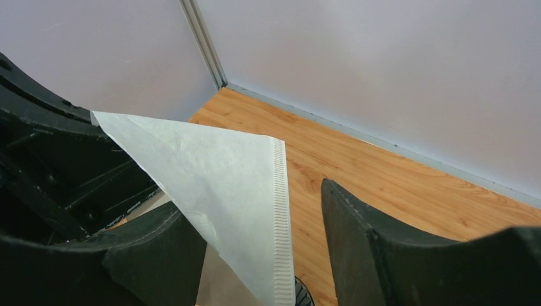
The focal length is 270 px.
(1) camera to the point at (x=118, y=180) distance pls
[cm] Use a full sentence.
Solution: The camera's distance to the point at (x=118, y=180) comes out to 15.3 centimeters.
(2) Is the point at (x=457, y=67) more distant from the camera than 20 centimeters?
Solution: Yes
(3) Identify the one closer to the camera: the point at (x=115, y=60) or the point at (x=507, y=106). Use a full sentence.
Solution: Of the point at (x=115, y=60) and the point at (x=507, y=106), the shallower in depth is the point at (x=507, y=106).
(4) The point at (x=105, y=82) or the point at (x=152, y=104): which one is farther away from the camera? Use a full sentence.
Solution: Looking at the point at (x=105, y=82) and the point at (x=152, y=104), the one further back is the point at (x=152, y=104).
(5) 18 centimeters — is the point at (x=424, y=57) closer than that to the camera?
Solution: No
